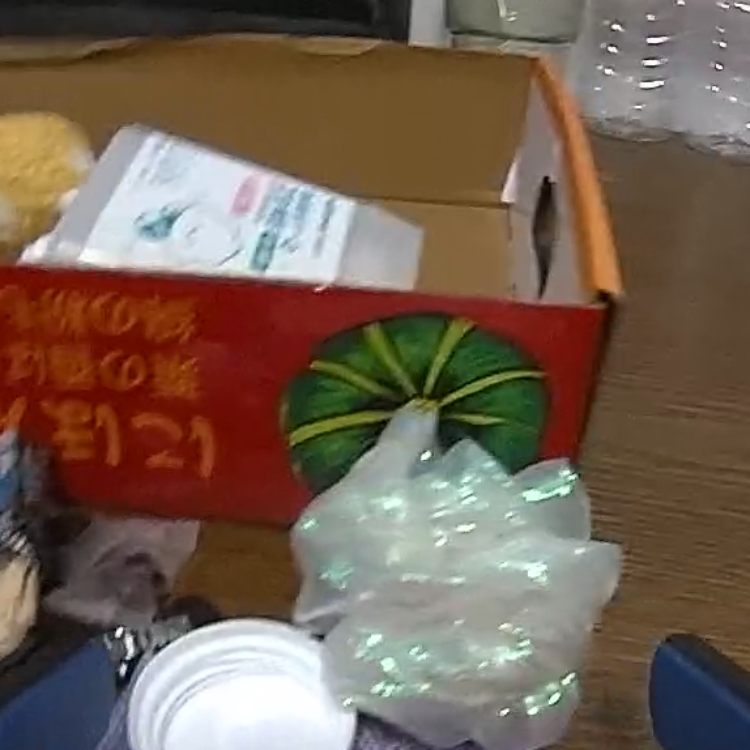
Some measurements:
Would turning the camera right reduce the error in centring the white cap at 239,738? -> No.
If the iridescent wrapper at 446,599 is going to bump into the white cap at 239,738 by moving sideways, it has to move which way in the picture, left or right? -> Left.
